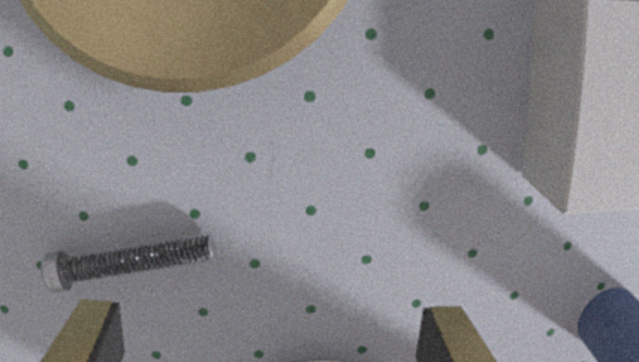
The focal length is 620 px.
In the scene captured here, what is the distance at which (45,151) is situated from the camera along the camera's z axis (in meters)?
0.168

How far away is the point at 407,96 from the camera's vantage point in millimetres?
172

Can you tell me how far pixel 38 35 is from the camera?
15.6cm

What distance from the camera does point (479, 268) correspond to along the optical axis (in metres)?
0.193

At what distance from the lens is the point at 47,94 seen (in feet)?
0.532

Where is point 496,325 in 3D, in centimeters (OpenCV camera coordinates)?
(6.0, 4.9, 20.2)

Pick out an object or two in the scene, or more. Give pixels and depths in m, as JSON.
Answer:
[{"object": "bolt", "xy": [123, 261], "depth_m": 0.172}]

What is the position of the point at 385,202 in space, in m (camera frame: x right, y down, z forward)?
(0.019, 0.006, 0.182)

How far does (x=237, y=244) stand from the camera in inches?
7.21

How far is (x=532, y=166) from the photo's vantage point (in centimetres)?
17.4

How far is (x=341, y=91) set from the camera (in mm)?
170
